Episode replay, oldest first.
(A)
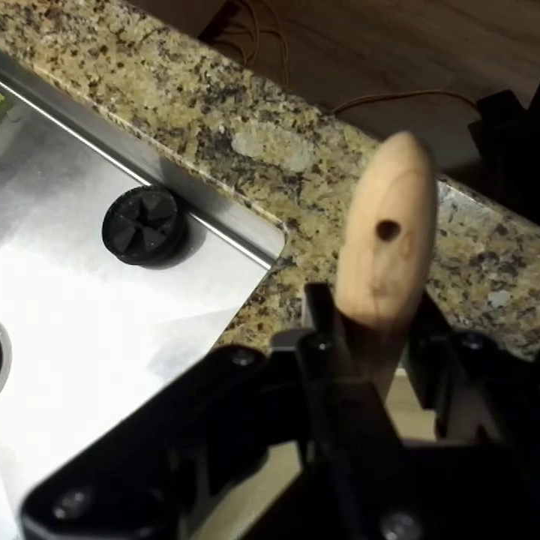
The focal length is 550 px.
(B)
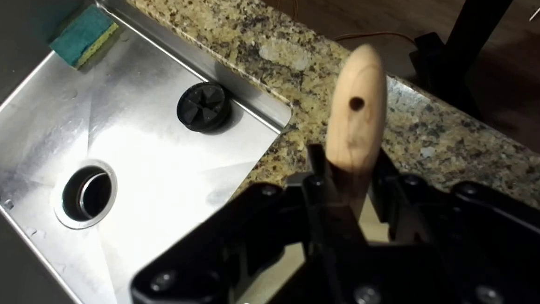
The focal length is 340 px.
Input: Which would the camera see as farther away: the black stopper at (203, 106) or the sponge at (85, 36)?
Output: the sponge
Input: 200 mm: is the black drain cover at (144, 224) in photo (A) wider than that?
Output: no
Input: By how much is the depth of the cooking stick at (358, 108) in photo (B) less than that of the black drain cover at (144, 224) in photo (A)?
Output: 410 mm
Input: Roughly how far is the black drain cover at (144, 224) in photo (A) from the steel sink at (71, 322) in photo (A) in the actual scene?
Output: 128 mm
